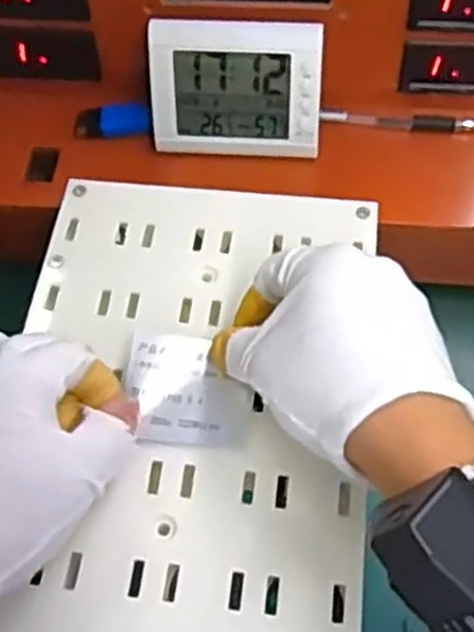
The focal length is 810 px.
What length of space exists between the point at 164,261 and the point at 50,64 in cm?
23.1

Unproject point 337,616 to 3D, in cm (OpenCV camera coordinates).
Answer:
(4.1, 12.1, 34.8)

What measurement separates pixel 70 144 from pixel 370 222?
24.6 centimetres

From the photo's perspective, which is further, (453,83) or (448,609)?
(453,83)

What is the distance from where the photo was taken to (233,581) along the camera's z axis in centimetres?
35.6

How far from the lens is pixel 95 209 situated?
44.8 cm

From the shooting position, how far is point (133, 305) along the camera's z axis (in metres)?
0.419

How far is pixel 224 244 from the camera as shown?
433 millimetres

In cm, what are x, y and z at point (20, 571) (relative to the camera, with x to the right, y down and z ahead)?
(-8.1, 9.3, 31.7)

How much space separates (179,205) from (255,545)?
184 mm

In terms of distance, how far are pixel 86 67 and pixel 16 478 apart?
13.77 inches

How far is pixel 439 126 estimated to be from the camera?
0.556 meters

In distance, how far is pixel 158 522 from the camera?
369 mm

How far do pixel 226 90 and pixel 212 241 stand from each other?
5.41 inches

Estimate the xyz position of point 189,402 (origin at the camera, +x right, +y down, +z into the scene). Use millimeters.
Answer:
(-22, 39, 387)

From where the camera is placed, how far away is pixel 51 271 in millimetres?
432

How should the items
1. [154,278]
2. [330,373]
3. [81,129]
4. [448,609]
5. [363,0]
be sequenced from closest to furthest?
[448,609] → [330,373] → [154,278] → [363,0] → [81,129]

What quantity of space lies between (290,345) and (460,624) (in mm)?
122

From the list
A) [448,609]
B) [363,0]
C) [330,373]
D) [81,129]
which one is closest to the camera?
[448,609]

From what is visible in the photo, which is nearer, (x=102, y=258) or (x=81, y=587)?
(x=81, y=587)

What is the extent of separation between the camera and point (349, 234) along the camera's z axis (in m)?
0.433

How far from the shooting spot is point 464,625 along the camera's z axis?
24.4cm
